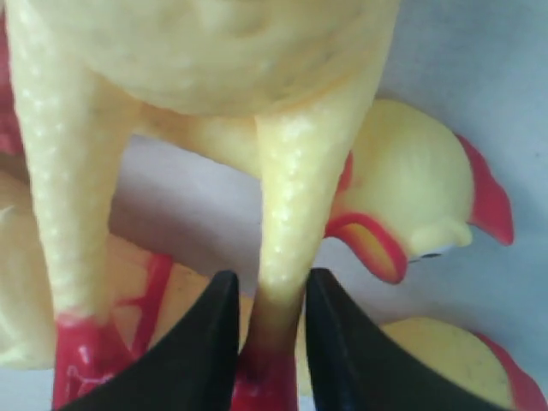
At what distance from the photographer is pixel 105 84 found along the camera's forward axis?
0.300ft

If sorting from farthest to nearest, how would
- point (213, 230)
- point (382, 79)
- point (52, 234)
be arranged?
1. point (213, 230)
2. point (382, 79)
3. point (52, 234)

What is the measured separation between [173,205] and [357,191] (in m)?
0.083

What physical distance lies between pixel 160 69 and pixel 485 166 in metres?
0.120

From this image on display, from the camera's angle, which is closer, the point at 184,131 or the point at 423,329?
the point at 184,131

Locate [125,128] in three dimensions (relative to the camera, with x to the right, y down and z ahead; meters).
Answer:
(-0.036, -0.014, 0.105)

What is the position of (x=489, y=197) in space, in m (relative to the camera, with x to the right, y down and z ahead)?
(0.074, 0.004, 0.145)

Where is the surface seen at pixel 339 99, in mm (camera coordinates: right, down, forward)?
(14, -18, 88)

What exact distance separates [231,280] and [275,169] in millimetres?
32

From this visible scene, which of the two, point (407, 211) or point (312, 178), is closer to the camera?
point (312, 178)

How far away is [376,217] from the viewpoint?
12.5 cm

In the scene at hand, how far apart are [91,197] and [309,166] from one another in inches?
2.12

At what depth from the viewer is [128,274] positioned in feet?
0.453

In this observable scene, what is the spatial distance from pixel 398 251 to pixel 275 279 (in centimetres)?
4.5

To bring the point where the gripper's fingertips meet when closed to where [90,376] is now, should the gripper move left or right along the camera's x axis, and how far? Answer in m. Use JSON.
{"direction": "left", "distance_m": 0.046}

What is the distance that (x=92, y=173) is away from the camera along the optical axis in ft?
0.333

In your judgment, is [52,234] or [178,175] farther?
[178,175]

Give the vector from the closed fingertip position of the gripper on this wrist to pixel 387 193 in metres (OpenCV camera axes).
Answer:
(0.034, -0.030, 0.005)

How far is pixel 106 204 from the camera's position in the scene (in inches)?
4.28

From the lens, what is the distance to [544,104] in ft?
0.490

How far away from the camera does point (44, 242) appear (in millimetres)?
106

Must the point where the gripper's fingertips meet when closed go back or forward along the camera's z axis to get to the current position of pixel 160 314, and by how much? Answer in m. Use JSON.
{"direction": "forward", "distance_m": 0.022}

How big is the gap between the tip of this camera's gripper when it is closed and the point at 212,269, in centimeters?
7.0

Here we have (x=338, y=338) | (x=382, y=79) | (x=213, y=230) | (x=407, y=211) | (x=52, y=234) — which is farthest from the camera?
(x=213, y=230)

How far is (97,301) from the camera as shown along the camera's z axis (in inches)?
4.36

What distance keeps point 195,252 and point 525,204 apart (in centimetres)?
13.3

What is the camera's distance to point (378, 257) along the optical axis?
0.430 feet
